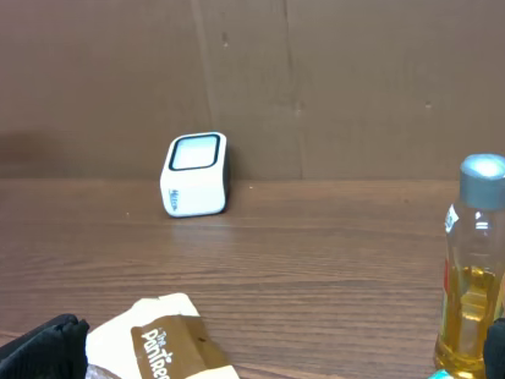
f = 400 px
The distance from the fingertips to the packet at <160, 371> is 9.9 inches.
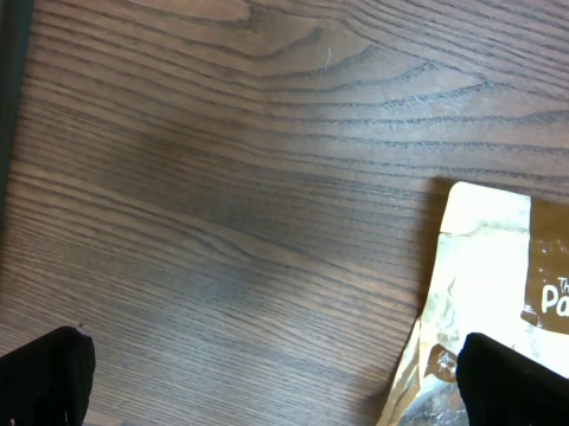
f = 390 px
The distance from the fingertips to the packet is 8.0 inches.
